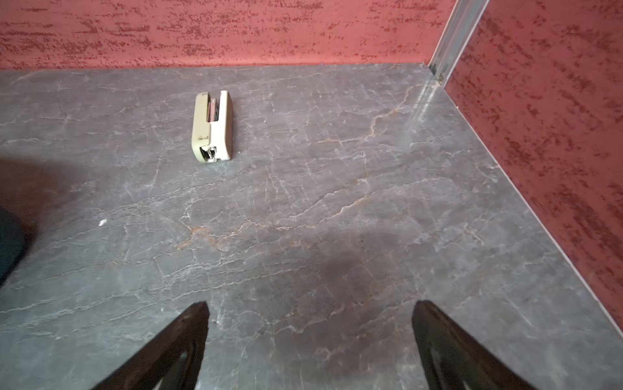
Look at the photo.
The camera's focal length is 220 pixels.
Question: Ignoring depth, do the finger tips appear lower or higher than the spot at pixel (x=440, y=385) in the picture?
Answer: Higher

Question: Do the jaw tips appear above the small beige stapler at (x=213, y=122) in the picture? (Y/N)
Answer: N

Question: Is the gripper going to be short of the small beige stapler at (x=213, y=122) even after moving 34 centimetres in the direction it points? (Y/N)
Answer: N

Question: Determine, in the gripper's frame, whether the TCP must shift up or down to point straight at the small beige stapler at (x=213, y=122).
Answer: Up

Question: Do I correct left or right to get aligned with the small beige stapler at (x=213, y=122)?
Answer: Left

